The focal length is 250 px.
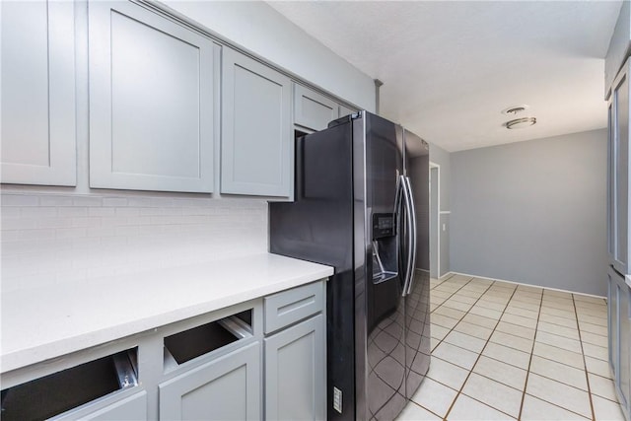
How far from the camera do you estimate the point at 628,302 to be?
1.38m

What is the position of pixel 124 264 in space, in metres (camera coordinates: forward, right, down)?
(1.28, -0.97, 0.27)

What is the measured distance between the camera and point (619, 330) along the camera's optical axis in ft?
5.20

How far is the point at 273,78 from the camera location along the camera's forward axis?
1486 millimetres

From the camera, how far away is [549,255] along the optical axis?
4.06 meters

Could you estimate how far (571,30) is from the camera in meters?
1.68

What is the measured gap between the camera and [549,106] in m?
2.88

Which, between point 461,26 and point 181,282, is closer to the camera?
point 181,282

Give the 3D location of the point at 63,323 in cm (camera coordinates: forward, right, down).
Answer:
(75, -74, 33)

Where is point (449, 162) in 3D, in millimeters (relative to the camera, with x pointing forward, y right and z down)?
(5031, 2652, -959)

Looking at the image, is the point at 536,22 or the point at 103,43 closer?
the point at 103,43

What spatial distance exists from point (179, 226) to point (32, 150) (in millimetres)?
734

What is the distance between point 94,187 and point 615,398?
3.27 m

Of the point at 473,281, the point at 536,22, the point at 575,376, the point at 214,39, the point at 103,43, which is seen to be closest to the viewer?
the point at 103,43

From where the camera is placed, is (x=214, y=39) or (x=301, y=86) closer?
(x=214, y=39)

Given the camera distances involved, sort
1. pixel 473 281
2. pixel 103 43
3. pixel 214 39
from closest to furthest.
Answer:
pixel 103 43 < pixel 214 39 < pixel 473 281

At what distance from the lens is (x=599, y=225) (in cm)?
370

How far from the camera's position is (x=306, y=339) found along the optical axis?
1.30m

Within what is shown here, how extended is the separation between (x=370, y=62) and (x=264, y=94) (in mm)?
1153

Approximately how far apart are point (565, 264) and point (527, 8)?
4103 mm

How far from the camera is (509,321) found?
294 centimetres

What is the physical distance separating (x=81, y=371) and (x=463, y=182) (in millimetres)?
5541

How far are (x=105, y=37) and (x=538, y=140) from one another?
549 cm
